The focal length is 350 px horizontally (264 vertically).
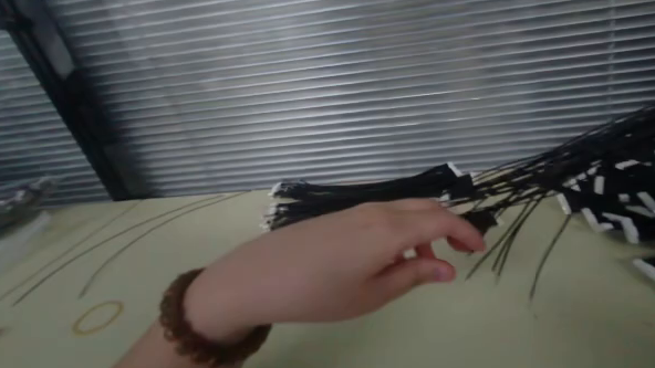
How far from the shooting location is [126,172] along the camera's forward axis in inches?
30.24

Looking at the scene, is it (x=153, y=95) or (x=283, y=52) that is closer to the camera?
(x=283, y=52)

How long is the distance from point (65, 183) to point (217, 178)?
0.281 metres

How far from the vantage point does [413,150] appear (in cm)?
60.3

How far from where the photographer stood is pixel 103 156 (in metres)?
0.731

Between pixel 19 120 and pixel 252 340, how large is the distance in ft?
2.499

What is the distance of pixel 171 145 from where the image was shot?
724 mm

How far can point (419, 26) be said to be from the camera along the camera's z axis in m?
0.448

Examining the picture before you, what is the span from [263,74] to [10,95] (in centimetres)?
44.0

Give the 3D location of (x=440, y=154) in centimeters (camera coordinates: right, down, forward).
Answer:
(19.0, -6.2, 58.6)

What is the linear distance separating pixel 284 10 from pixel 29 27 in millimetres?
404

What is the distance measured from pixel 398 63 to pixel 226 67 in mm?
291

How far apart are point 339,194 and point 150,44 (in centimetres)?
46.0

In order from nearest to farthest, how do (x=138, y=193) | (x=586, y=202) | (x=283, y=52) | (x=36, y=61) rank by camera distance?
(x=586, y=202), (x=283, y=52), (x=36, y=61), (x=138, y=193)

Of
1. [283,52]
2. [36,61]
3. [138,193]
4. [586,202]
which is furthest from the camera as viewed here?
[138,193]

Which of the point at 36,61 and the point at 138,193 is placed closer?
the point at 36,61

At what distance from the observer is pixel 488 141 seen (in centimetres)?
55.7

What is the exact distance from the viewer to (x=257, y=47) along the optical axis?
0.531 metres

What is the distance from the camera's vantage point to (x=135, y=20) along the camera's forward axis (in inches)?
21.14

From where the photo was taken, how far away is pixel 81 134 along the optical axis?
694 millimetres

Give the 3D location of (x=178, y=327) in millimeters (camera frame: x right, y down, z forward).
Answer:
(-62, 79, 195)

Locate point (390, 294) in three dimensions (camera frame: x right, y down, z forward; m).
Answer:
(0.034, 0.073, 0.209)
